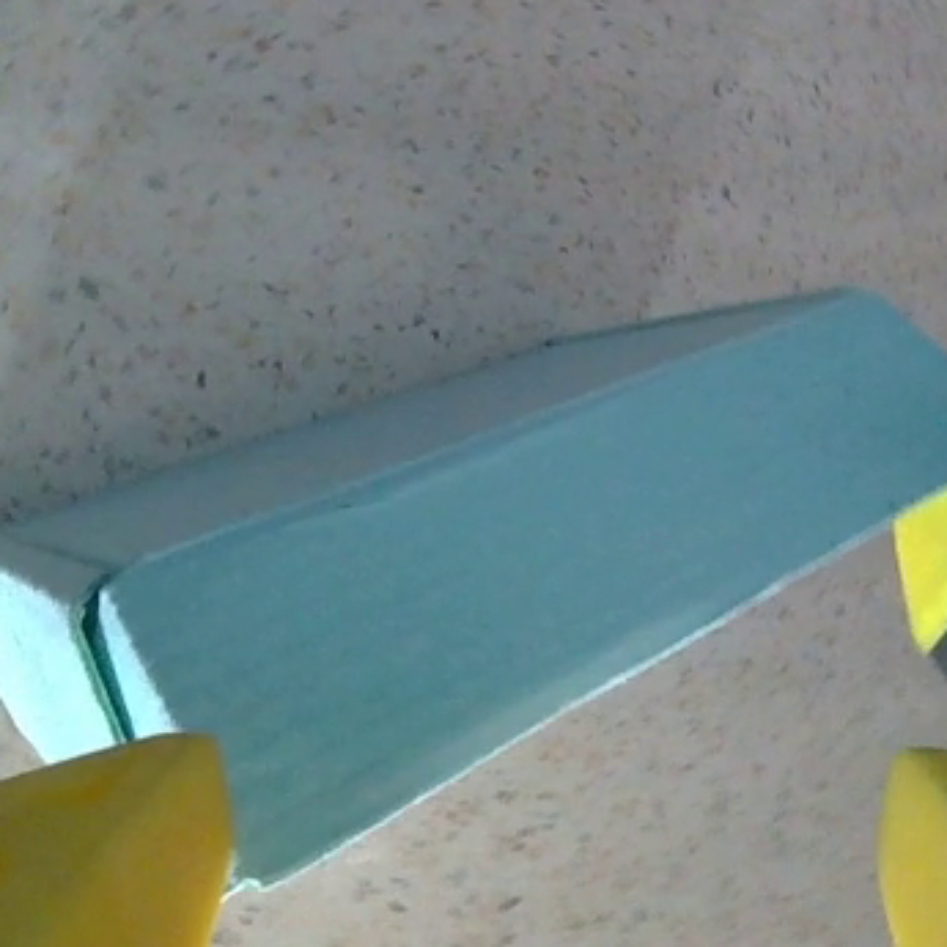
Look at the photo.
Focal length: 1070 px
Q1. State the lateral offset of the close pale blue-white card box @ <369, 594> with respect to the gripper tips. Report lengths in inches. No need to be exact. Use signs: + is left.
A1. 1

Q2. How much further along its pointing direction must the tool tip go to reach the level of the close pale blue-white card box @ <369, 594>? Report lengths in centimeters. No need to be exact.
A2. 4

